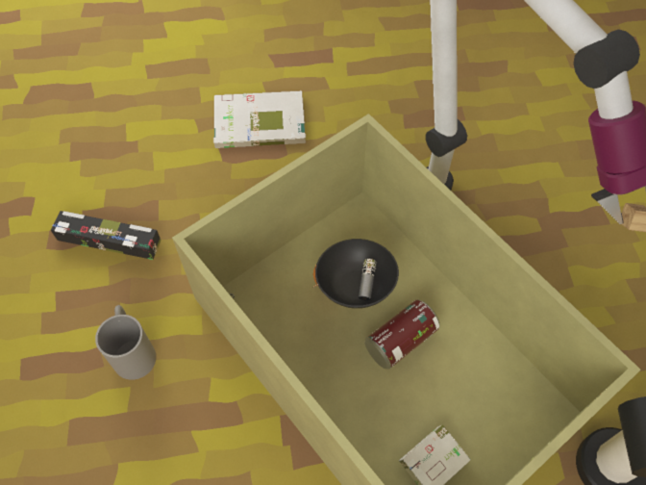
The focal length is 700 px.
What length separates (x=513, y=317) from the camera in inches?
46.03

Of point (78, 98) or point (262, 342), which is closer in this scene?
point (262, 342)

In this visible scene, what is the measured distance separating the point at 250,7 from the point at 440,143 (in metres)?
0.689

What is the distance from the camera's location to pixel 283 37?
1611 millimetres

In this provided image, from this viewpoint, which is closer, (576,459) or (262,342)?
(262,342)

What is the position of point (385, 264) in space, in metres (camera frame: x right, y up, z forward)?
(0.110, -0.038, 1.219)

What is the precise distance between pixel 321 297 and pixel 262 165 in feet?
1.063

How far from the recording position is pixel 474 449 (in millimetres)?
1137

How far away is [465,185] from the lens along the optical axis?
4.605 ft

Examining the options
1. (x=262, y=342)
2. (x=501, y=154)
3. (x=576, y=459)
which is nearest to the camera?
(x=262, y=342)

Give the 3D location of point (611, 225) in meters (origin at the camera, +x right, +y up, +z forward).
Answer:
(0.570, 0.033, 1.354)

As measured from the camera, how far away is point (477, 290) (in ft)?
4.013

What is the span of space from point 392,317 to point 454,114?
37.6 centimetres

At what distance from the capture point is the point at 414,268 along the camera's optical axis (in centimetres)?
130.6

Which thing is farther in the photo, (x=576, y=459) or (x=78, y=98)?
(x=78, y=98)

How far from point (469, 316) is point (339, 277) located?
0.249 meters

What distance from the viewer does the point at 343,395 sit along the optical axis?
1185 mm

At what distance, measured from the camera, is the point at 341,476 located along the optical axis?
3.505ft

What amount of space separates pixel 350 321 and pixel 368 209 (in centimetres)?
24.3

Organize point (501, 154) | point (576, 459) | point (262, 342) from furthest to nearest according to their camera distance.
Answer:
1. point (501, 154)
2. point (576, 459)
3. point (262, 342)

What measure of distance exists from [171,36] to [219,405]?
0.879 m

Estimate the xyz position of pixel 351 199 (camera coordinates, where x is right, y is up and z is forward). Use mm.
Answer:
(56, 85, 1383)

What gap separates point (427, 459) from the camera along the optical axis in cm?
109.4
